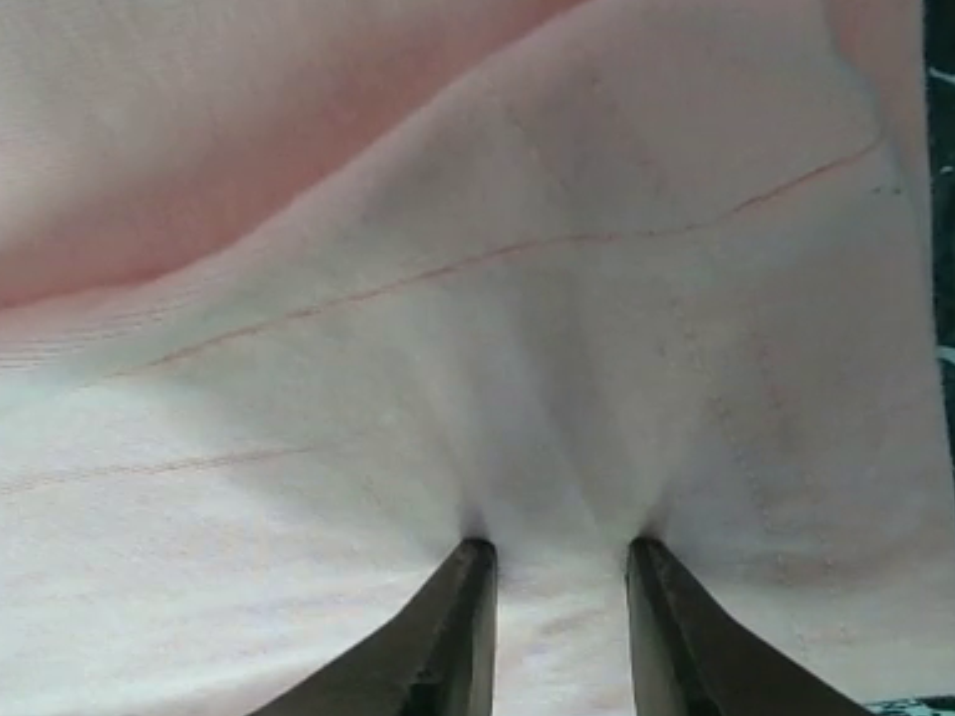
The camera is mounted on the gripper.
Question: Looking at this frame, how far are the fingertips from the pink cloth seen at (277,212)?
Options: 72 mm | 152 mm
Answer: 72 mm

